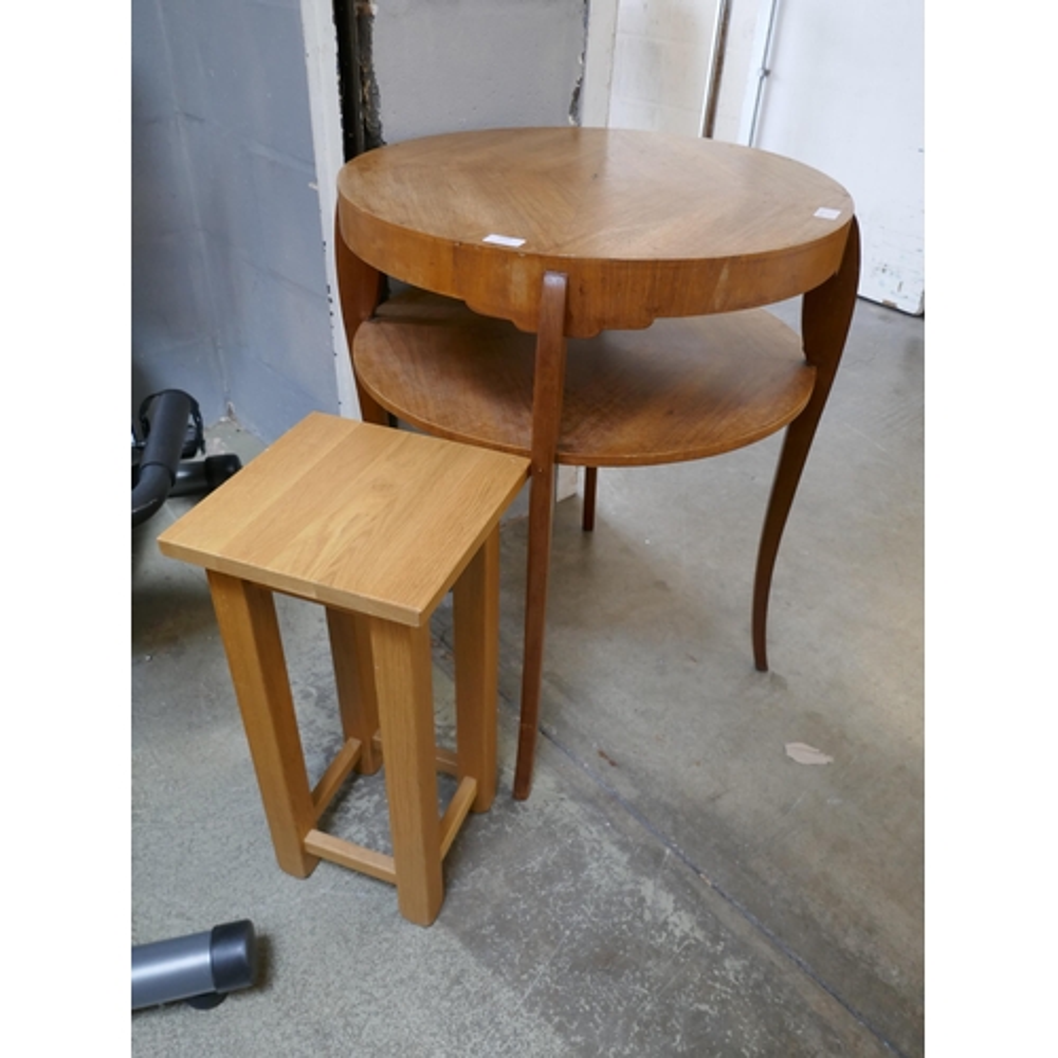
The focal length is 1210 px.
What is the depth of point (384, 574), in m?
1.214
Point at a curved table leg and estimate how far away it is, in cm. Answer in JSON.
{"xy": [540, 515], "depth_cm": 143.3}
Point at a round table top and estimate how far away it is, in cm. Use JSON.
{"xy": [593, 221], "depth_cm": 137.0}
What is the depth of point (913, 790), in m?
1.705
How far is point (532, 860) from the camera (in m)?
1.574
